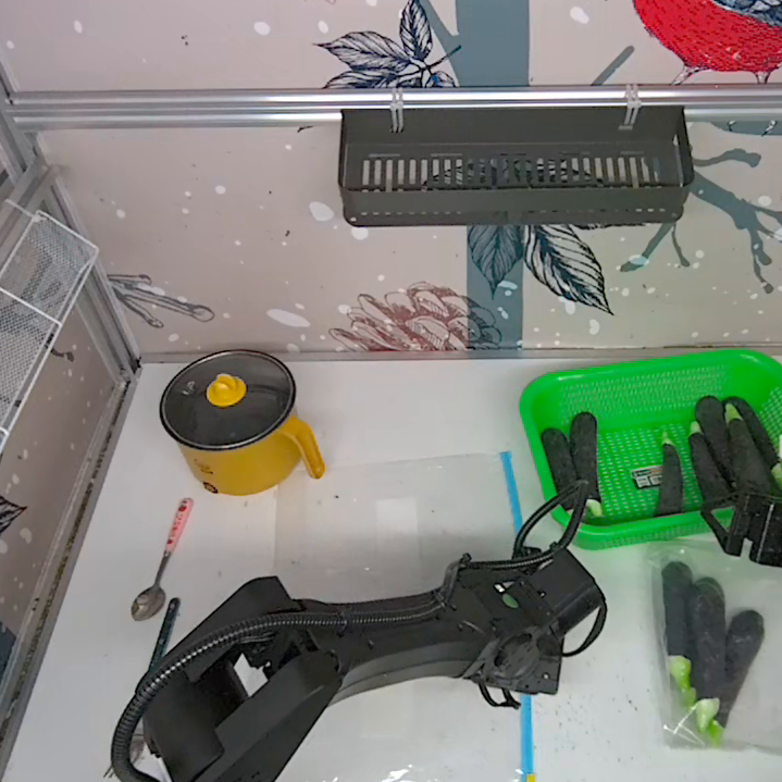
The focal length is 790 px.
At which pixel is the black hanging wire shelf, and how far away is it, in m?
(457, 169), 1.083 m
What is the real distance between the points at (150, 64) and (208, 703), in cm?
77.1
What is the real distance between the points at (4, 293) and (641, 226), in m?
0.797
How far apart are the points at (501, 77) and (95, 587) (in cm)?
80.9
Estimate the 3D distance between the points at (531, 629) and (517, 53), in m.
0.664
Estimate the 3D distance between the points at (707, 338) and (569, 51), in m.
0.521
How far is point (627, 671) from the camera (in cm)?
91.0
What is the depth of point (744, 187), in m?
1.069
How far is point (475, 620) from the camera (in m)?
0.622
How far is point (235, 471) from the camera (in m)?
1.028
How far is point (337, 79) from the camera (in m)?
0.956
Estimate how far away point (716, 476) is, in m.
1.042
